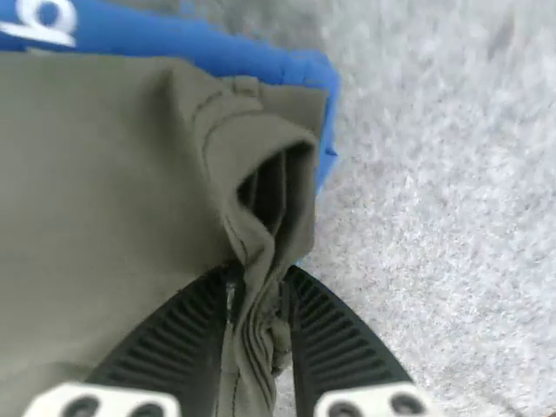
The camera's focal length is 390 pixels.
Query: I need to know which of the point at <367, 182> and the point at <415, 281> is farther from the camera.
Result: the point at <415, 281>
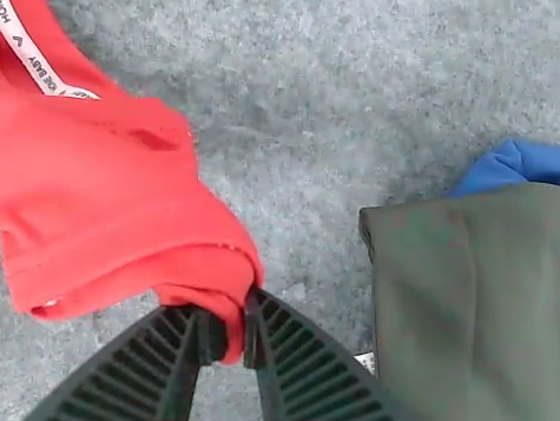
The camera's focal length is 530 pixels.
Query: I need to know which of the point at <61, 393> and the point at <222, 281> is farther from the camera.
Result: the point at <222, 281>
